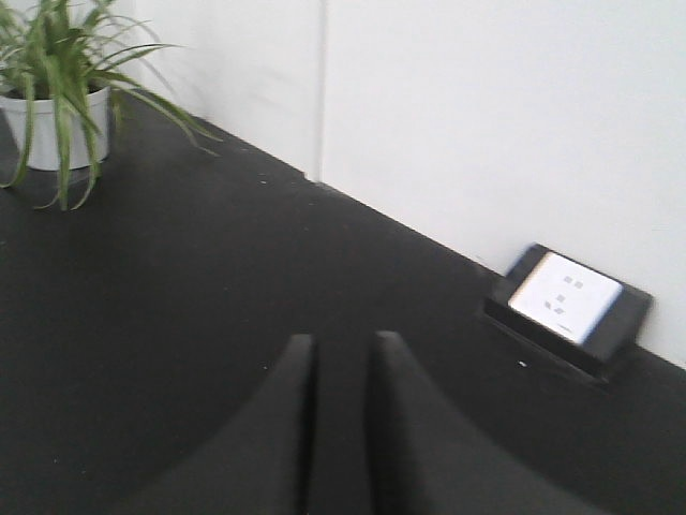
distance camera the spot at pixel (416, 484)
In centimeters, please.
Approximately 7 cm.
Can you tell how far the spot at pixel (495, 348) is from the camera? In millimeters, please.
The depth is 615 mm.
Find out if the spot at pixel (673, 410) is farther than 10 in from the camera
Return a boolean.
True
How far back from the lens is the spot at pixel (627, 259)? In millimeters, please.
I'd say 572 mm.
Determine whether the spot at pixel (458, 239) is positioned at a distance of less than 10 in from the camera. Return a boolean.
False
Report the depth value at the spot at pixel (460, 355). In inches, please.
It's about 24 in away.
